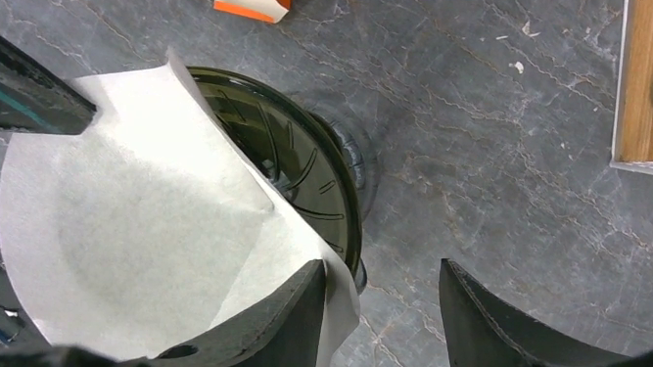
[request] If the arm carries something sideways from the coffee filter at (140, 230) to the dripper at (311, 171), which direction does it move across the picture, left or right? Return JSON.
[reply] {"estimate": "right"}
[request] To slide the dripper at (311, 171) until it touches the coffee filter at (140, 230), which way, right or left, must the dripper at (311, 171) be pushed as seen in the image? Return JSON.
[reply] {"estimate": "left"}
